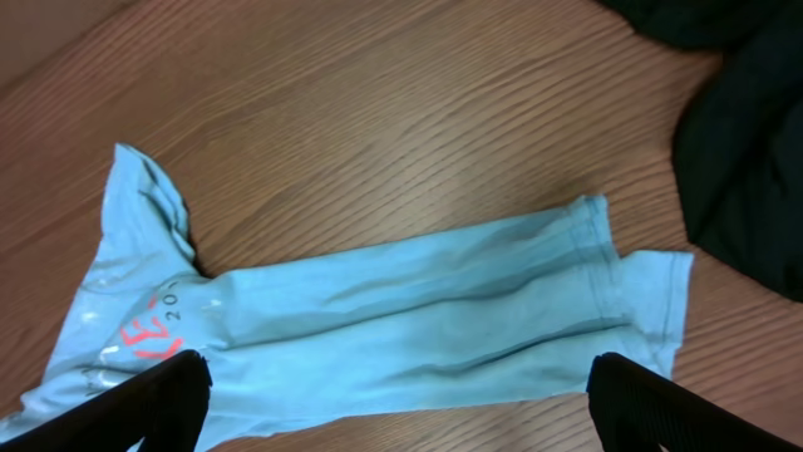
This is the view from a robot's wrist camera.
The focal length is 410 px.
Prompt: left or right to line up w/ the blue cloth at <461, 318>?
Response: Right

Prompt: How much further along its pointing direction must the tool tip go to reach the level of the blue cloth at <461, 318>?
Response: 9.8in

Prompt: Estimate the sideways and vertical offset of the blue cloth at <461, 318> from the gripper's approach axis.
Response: 2.3in right, 6.9in down

